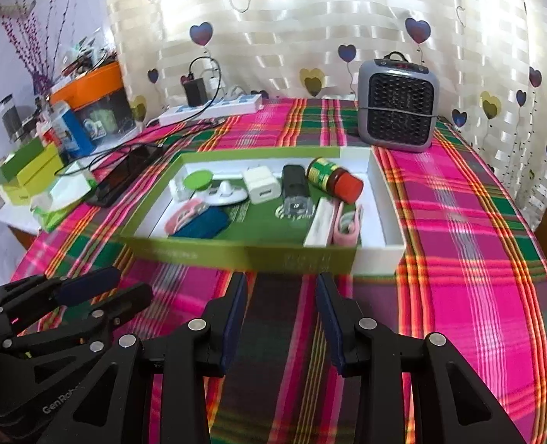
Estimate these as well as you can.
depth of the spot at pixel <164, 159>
36.0 centimeters

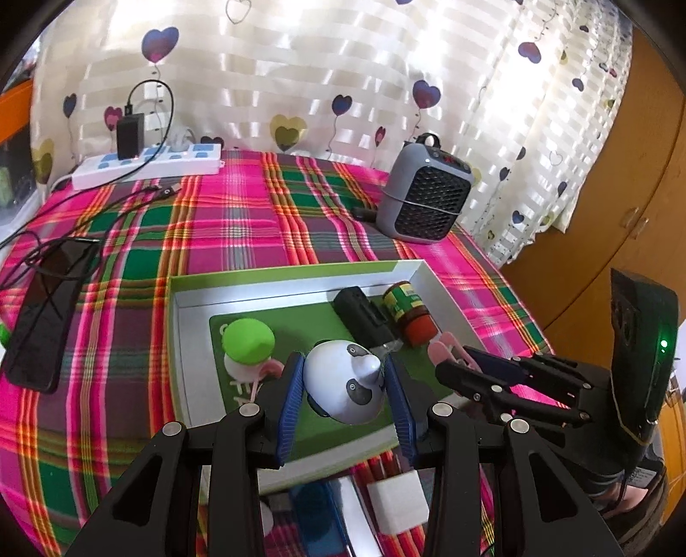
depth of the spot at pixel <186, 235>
23.0 centimeters

